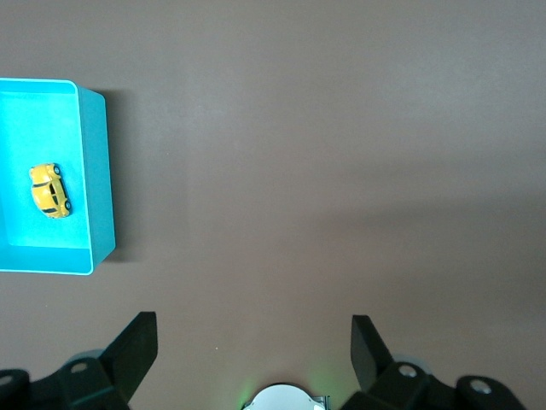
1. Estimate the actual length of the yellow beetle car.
Approx. 10.2 centimetres
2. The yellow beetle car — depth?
Approx. 61.0 centimetres
